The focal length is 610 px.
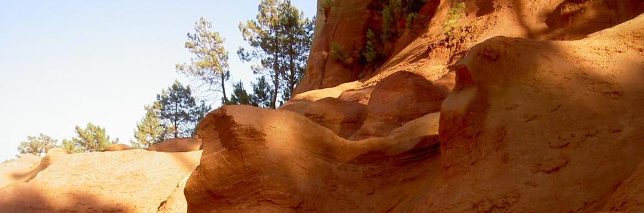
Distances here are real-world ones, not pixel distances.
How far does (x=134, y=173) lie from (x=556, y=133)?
26.2ft

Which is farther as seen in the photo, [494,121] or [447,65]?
[447,65]

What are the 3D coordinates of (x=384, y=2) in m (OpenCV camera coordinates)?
(1.79, -3.00, 17.55)

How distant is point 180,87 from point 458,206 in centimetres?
3116

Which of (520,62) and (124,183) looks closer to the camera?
(520,62)

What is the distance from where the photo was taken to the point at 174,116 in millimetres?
33438

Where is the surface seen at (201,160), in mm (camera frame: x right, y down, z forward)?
(-1080, 484, 5461)

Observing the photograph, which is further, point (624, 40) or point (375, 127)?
point (375, 127)

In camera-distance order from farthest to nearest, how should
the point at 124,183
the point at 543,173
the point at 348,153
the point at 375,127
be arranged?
the point at 124,183 > the point at 375,127 > the point at 348,153 > the point at 543,173

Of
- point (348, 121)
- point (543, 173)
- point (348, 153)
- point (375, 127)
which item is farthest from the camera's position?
point (348, 121)

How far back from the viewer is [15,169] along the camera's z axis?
1266cm

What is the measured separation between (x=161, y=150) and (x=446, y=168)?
9840 millimetres

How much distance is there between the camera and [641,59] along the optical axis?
178 inches

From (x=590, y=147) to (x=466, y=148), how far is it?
82 centimetres

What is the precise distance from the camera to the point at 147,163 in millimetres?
10547

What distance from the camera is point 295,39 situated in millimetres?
29781

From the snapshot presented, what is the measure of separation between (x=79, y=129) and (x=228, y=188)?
2533 cm

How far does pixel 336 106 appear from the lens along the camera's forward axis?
9008mm

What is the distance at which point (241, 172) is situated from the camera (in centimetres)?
521

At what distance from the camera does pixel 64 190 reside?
32.7 feet

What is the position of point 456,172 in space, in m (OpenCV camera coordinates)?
(0.95, 0.46, 4.28)

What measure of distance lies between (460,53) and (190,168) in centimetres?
538

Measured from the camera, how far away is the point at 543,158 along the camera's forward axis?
12.8ft
